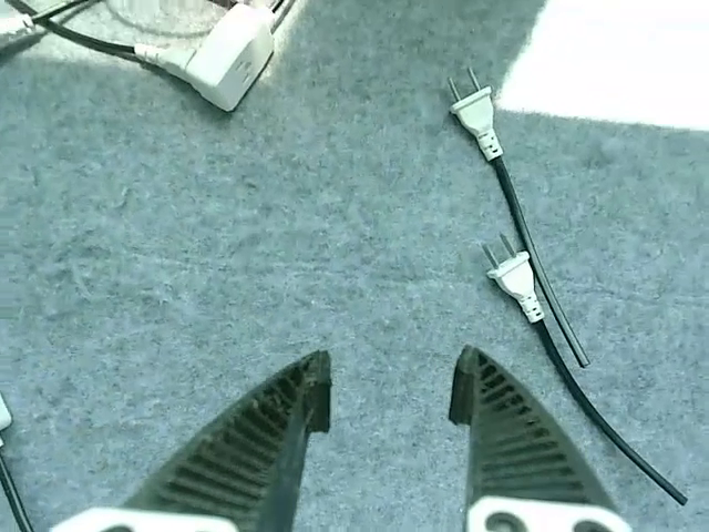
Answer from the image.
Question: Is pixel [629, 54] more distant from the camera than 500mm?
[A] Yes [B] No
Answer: [B]

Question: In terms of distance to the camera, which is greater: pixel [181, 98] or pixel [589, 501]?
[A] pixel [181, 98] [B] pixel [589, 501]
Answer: [A]

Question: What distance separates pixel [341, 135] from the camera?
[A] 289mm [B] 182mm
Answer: [A]

